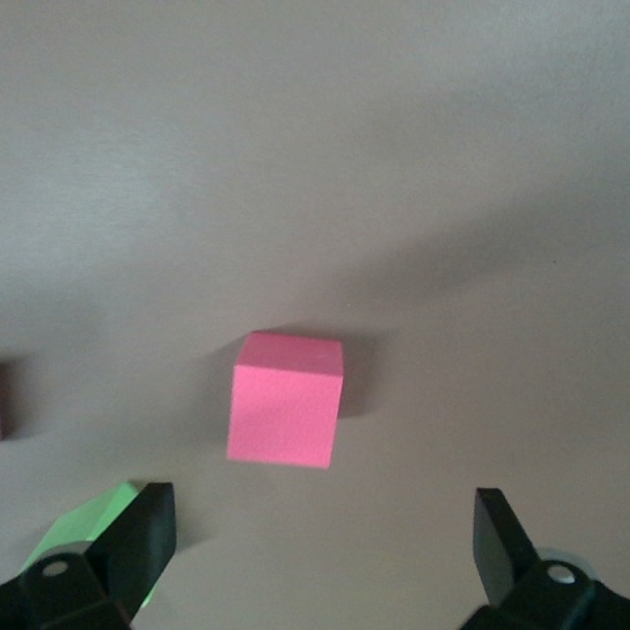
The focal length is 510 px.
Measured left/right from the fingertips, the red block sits 0.030 m left.
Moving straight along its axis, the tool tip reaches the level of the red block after 0.124 m.
